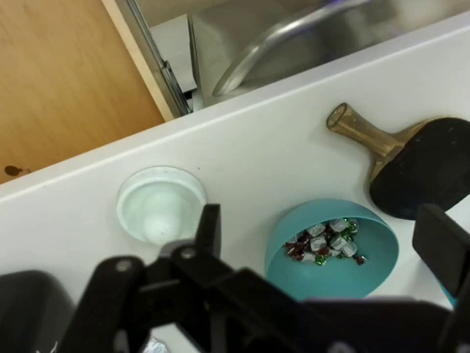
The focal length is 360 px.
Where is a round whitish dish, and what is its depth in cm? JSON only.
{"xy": [141, 203], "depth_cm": 41.3}
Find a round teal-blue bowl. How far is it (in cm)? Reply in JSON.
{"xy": [325, 277], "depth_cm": 52.6}
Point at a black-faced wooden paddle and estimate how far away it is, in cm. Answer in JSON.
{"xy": [430, 169], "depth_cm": 44.9}
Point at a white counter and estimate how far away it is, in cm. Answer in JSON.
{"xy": [246, 142], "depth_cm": 40.2}
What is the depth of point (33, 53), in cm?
46.8
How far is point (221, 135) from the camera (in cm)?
39.1
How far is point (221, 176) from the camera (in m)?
0.424
